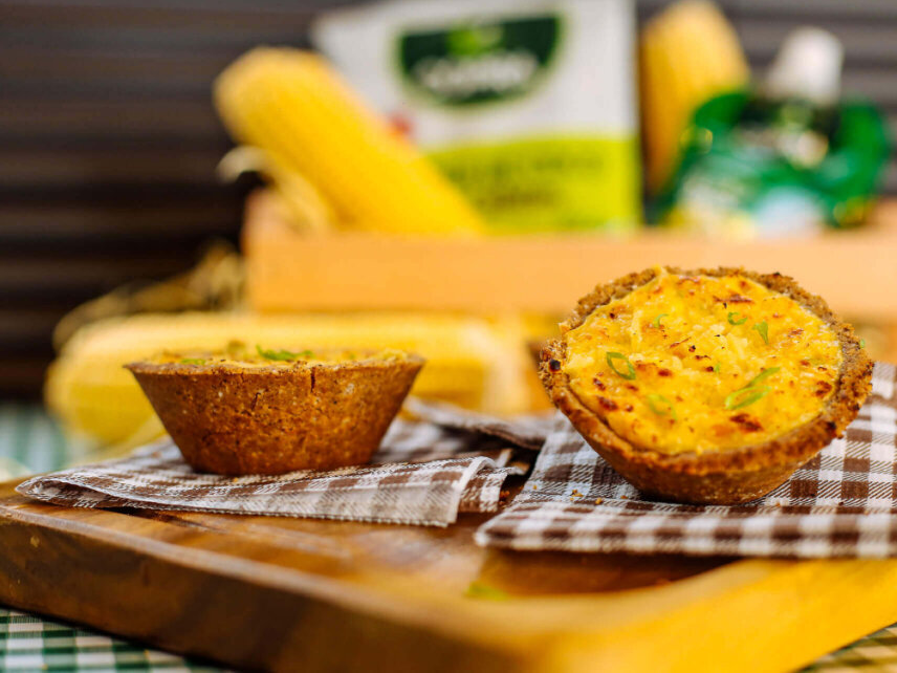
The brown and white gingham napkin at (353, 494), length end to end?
0.127 m
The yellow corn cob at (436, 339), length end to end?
0.186 m
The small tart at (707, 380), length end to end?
0.078 m
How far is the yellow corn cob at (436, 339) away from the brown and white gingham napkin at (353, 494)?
0.222 m
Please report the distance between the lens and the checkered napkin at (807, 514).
0.355 m
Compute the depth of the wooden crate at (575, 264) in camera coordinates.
0.684 m
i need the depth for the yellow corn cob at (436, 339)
0.591 m
